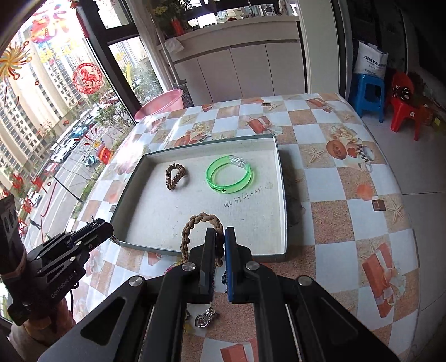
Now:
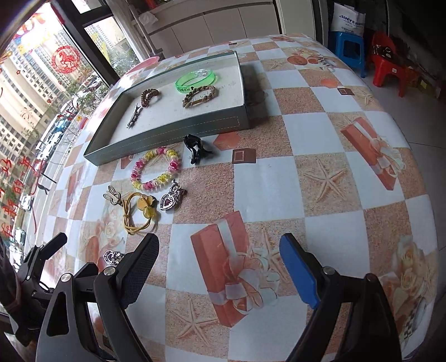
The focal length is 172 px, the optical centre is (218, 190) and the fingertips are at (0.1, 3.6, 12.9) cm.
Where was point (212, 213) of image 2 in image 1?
[240, 336]
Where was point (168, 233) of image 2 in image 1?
[201, 343]
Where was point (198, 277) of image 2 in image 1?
out of view
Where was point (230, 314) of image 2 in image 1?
out of view
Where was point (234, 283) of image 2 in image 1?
out of view
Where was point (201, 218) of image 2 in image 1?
[230, 338]
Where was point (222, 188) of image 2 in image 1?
[250, 318]
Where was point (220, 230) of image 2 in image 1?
[245, 350]
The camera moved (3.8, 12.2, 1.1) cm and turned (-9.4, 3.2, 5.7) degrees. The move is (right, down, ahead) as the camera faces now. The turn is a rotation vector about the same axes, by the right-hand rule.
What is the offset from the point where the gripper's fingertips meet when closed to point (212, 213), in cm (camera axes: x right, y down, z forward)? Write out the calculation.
Same point in image 1: (240, 336)
Lens distortion: too large to triangulate
Depth by eye ≈ 16.3 cm
Right of the camera = (x - centre x) · depth / focal length = (212 - 218) · 16.3 / 172 = -0.6 cm
Down from the camera = (y - centre y) · depth / focal length = (213 - 190) · 16.3 / 172 = 2.2 cm
From the fingertips = (right, down, depth) - fingertips = (-0.6, 2.2, 16.3) - (0.1, 3.6, 12.9) = (-0.7, -1.4, 3.4) cm
Between the fingers? no
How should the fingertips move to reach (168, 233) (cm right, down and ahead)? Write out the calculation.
Same point in image 1: (201, 343)
Lens distortion: too large to triangulate
Depth by eye ≈ 16.6 cm
Right of the camera ≈ -5.1 cm
Down from the camera ≈ 4.4 cm
From the fingertips = (right, down, depth) - fingertips = (-5.1, 4.4, 16.6) - (0.1, 3.6, 12.9) = (-5.2, 0.8, 3.7) cm
Between the fingers? no
